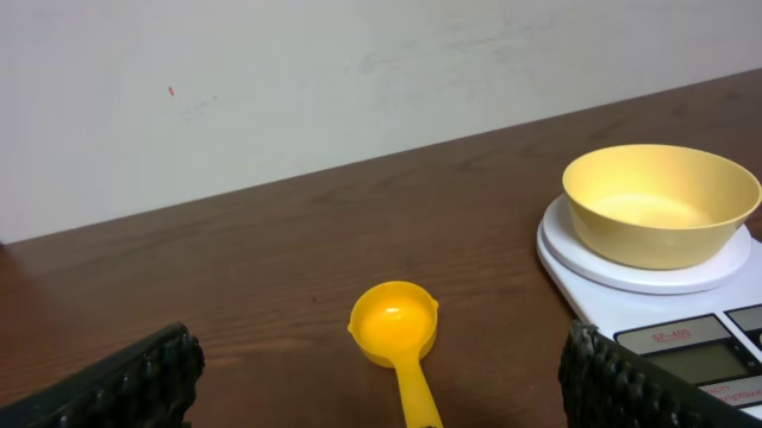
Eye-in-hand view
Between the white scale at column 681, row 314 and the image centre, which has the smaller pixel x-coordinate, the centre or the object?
The centre
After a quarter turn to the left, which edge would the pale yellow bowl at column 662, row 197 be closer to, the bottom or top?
Top
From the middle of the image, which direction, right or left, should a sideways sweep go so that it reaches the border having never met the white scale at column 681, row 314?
Left
